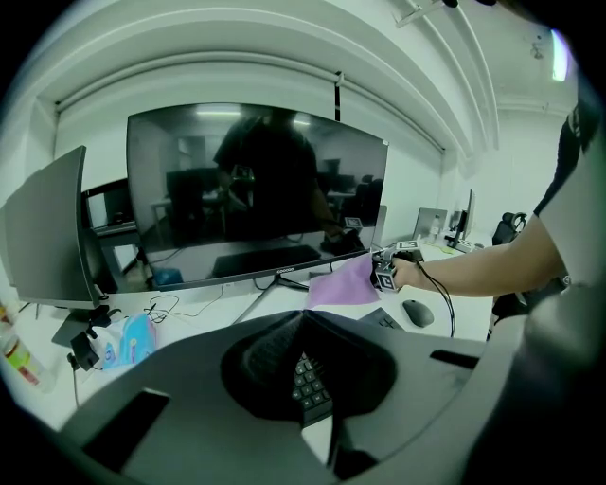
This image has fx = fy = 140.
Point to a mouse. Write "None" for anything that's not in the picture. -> <418, 313>
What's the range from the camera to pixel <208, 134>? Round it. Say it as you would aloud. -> Twenty centimetres.
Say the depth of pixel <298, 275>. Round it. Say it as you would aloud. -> Fifty-four centimetres.
